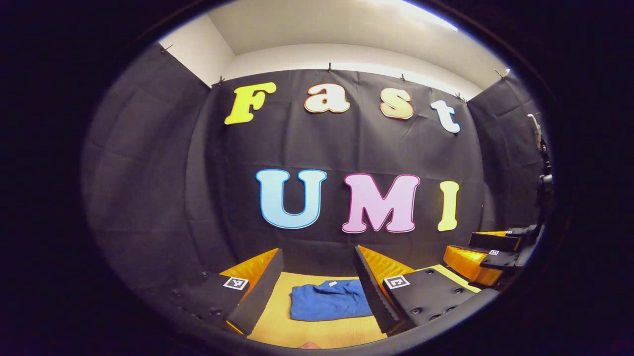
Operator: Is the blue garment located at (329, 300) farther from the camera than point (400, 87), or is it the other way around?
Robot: point (400, 87)
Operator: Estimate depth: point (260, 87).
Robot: 71.0 centimeters
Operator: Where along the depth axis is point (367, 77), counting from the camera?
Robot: 63.5 centimeters
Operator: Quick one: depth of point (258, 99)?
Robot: 71.0 centimeters
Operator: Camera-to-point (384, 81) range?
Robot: 62.4 centimeters
